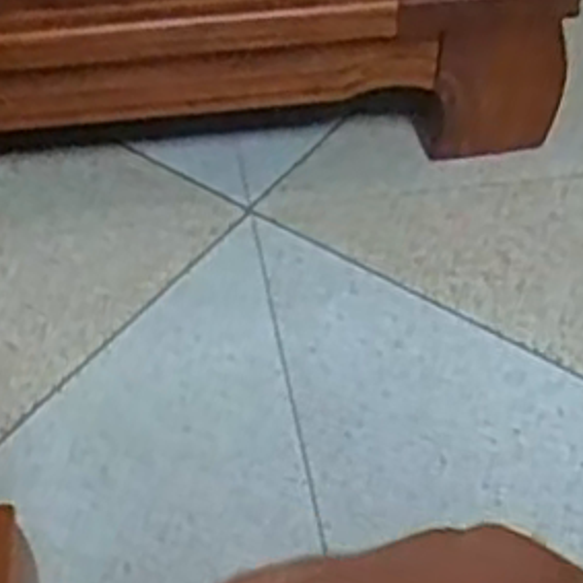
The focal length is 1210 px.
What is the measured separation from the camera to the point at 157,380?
1086 millimetres

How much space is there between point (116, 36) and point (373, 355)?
0.37m

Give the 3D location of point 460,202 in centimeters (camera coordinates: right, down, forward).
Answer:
(17.7, -9.4, 127.2)

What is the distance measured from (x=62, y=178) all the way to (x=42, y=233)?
75mm

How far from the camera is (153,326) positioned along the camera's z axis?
1131mm

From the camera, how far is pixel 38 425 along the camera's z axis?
1.04 m

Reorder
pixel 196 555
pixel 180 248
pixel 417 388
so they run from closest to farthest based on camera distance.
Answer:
pixel 196 555
pixel 417 388
pixel 180 248

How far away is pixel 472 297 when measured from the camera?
45.91 inches

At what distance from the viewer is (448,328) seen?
1131 millimetres

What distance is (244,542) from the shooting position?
0.96 meters

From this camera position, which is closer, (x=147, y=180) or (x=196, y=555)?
(x=196, y=555)

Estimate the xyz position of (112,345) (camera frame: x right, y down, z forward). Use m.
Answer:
(-0.164, 0.048, 1.109)

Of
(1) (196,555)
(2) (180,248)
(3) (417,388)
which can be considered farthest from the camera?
(2) (180,248)

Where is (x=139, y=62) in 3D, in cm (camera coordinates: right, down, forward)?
(-14.5, -21.7, 113.1)

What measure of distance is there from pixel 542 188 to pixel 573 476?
393 millimetres

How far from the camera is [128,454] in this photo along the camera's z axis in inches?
40.30

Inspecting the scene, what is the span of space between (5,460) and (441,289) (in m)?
0.44

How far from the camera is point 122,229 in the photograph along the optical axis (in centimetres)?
120.0

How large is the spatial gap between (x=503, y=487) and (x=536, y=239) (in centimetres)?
31.7

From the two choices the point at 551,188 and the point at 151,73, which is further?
the point at 551,188

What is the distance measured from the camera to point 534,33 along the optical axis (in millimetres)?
1173

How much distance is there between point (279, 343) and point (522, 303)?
23.6 centimetres

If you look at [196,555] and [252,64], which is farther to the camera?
[252,64]
